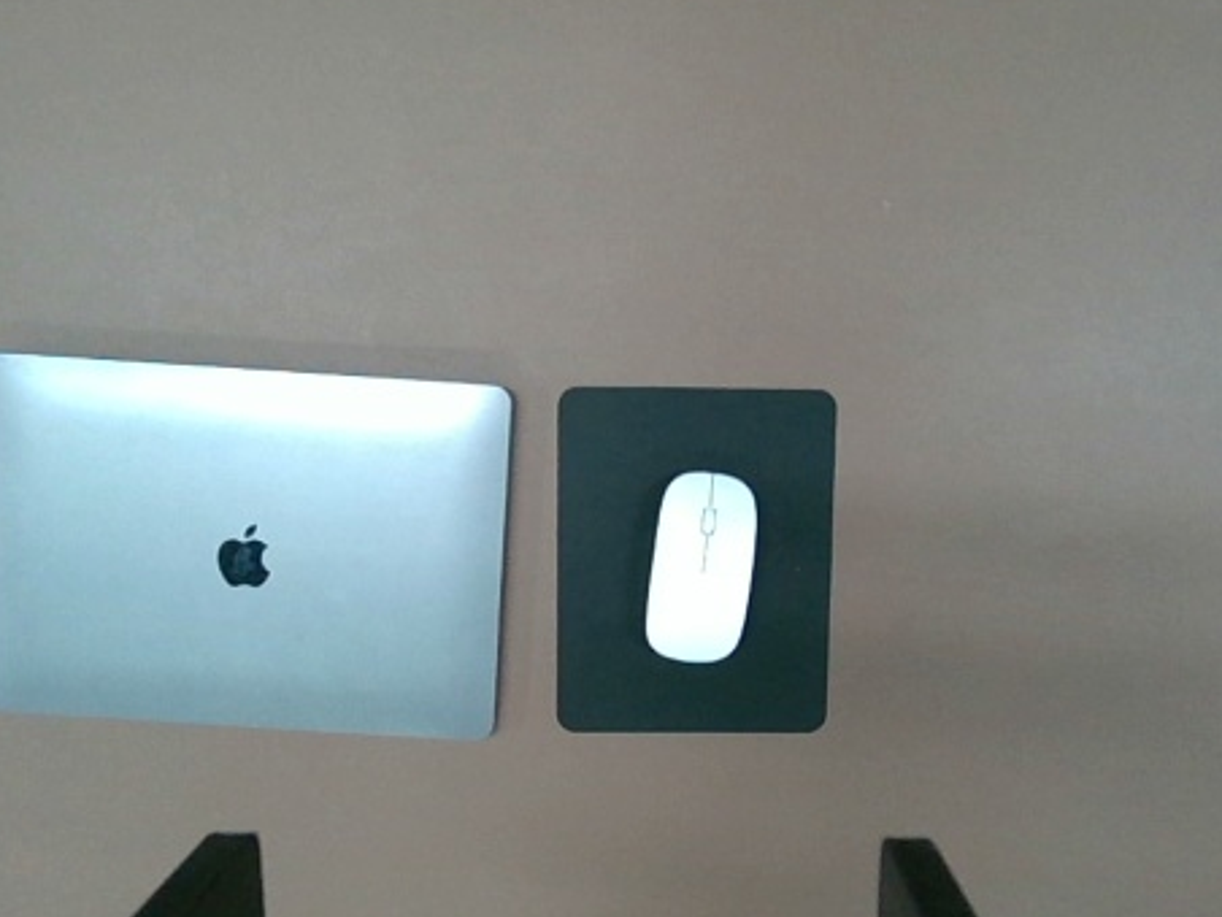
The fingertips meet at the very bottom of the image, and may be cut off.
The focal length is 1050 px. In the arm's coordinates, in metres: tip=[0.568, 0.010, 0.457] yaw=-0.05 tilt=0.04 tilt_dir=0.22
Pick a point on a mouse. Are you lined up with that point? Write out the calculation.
Mouse: pixel (709, 518)
Where the gripper would land: (592, 540)
Offset right in the picture ~ 0.068 m
Offset up in the picture ~ 0.013 m
Picture right, in the arm's axes = (cos(yaw), sin(yaw)) = (cos(-0.05), sin(-0.05)) = (0.999, -0.050)
Picture up, in the arm's axes = (-sin(yaw), cos(yaw)) = (0.050, 0.999)
Move = offset right * picture right + offset up * picture up = 0.068 * (0.999, -0.050) + 0.013 * (0.050, 0.999) = (0.069, 0.010) m
Target = tip + move = (0.568, 0.010) + (0.069, 0.010) = (0.637, 0.020) m
Length of the move = sqrt(0.069**2 + 0.010**2) = 0.070 m
Lined up (within 0.02 m)? 0.070 >= 0.02, so no
